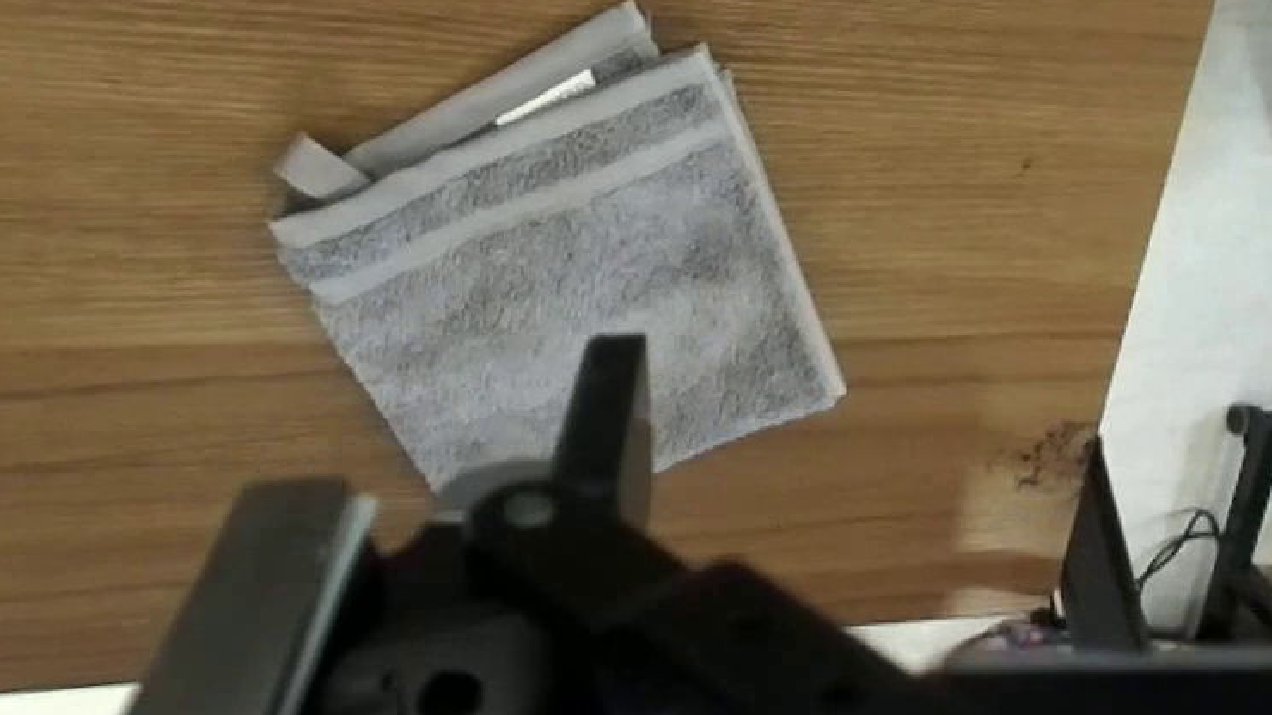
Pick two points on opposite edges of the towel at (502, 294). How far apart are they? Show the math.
Physical size ≈ 17.4 cm
Endpoints: (344, 358), (769, 189)
Size in pixels = sqrt((769 - 344)^2 + (358 - 189)^2) = 457 px
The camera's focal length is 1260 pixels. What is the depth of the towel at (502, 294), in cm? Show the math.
Depth = focal length * physical size / size in pixels = 1260 * 17.4 / 457 = 48.0 cm
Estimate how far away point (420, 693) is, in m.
0.111
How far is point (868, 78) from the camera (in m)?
0.505
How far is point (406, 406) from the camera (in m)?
0.491
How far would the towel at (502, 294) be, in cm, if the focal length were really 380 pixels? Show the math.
Depth = focal length * physical size / size in pixels = 380 * 17.4 / 457 = 14.5 cm
